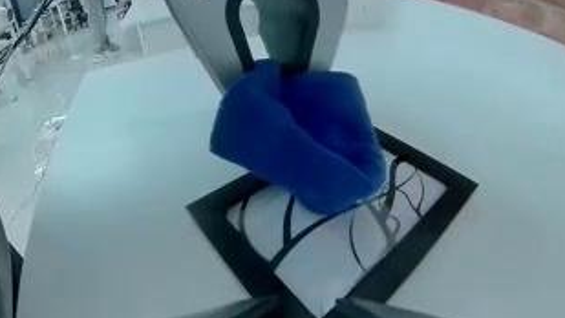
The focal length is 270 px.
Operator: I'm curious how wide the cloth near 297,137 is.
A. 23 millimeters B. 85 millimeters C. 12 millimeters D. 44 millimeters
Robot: B.
